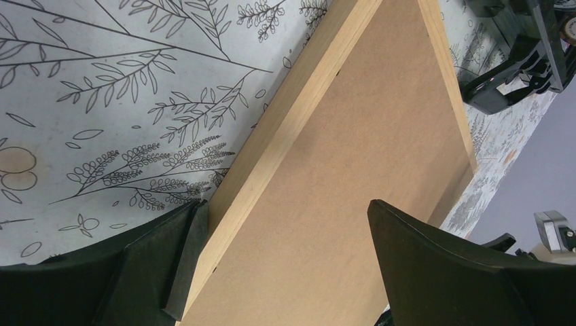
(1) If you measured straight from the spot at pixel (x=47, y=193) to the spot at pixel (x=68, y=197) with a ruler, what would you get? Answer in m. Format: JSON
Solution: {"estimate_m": 0.007}
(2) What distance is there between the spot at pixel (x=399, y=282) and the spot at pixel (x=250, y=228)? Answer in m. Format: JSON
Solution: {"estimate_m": 0.085}
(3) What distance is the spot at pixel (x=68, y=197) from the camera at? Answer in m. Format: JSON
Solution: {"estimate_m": 0.110}
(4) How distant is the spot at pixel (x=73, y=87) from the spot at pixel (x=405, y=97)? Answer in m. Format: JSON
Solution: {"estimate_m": 0.197}
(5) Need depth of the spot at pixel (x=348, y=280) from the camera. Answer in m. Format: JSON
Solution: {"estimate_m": 0.293}
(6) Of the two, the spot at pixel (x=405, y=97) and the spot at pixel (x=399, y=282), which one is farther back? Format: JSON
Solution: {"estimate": "spot at pixel (x=405, y=97)"}
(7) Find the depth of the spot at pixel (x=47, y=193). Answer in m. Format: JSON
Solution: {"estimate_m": 0.104}
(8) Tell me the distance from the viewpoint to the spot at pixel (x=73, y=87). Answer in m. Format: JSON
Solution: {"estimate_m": 0.095}
